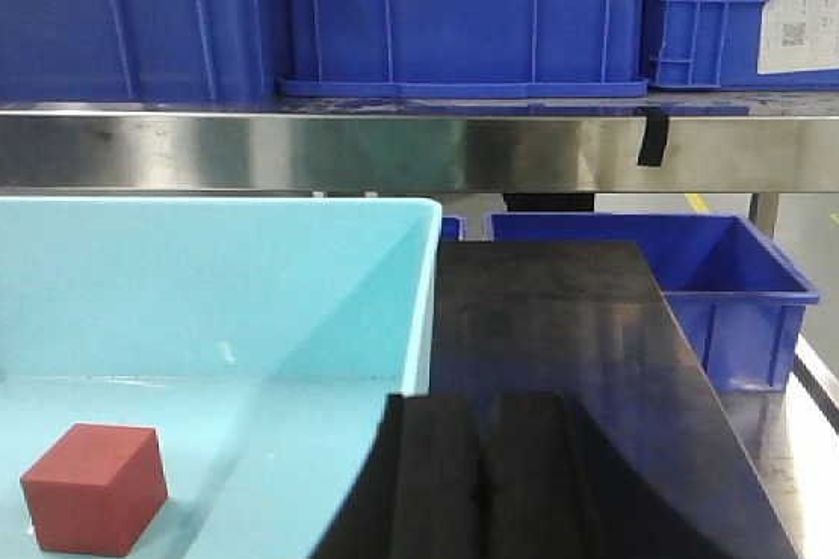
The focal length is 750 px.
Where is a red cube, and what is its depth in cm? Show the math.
Pixel: (94, 487)
Edge pixels: (21, 484), (166, 493)
Span in the image = √((166 − 21)² + (493 − 484)²) = 145 px
True span ≈ 5.5 cm
Depth = focal length × true span / span in the image = 750 × 5.5 / 145 = 28.4 cm
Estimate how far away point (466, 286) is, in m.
0.530
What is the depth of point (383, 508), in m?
0.088
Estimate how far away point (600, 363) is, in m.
0.434
